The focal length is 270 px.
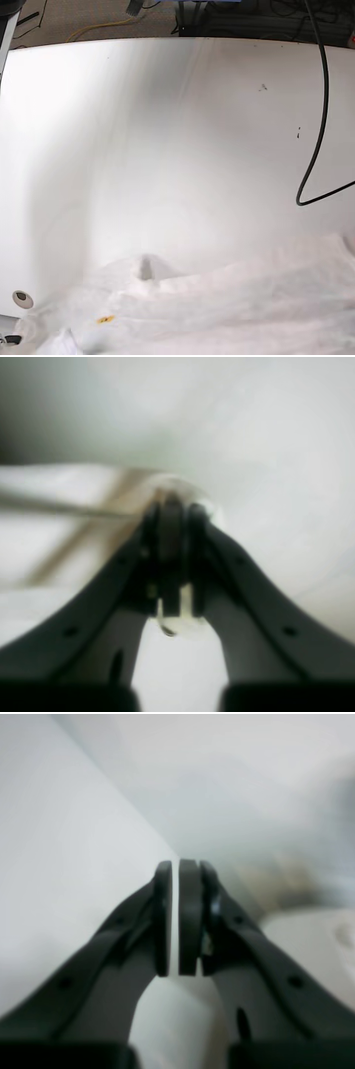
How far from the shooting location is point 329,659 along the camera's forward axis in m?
0.05

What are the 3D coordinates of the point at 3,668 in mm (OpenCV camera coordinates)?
(-31, 24, 48)

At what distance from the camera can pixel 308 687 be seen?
1.48 inches

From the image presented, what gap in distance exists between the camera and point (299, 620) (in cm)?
6.1

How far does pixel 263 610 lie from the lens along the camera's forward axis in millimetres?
64

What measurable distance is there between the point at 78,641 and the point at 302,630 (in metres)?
0.05

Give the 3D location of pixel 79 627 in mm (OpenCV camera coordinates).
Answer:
(-22, 20, 60)

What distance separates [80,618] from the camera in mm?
63

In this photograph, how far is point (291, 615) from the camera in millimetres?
63

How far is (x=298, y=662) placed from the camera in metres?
0.05

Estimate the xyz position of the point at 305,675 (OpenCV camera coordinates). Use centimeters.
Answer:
(2.3, 2.5, 4.7)

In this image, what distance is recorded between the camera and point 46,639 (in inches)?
2.20

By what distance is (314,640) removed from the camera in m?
0.06
